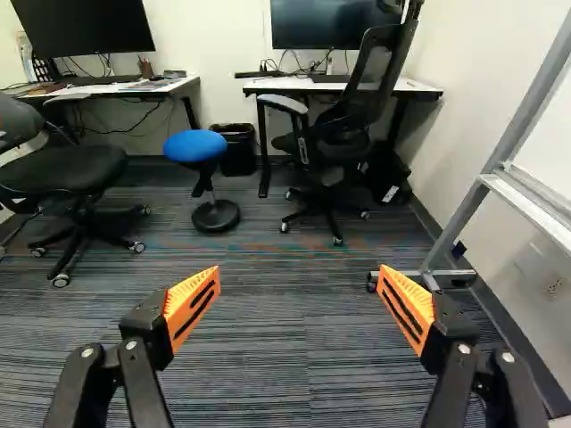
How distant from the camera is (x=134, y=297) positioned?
3.483ft

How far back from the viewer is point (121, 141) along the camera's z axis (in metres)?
1.971

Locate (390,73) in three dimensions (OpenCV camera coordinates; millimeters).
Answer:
(393, -610, 852)

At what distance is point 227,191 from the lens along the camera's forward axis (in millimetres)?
1818

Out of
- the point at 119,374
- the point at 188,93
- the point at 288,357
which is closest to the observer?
the point at 119,374

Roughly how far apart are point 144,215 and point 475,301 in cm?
212.2

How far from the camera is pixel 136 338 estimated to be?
101mm

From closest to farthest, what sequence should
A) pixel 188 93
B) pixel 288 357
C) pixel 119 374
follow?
pixel 119 374 < pixel 288 357 < pixel 188 93

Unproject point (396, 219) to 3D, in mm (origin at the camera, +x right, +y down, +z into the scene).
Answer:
(757, -29, 1554)

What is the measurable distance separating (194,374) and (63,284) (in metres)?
0.909

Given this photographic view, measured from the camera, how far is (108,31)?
1299 millimetres

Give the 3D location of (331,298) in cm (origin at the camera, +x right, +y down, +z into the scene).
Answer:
(19.2, 37.9, 107.6)

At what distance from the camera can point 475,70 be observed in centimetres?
108.5

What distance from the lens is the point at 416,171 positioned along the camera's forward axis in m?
1.600

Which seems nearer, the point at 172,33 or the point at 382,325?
the point at 382,325

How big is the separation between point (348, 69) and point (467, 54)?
29.28 inches

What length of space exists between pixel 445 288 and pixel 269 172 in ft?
5.376

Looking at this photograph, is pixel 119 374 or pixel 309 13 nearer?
pixel 119 374

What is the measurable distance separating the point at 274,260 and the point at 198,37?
165.1cm

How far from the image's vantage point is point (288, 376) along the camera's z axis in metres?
0.822

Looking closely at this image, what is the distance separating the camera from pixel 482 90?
1.047 meters

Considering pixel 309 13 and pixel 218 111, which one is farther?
pixel 218 111

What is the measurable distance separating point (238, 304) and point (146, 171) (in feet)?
5.828
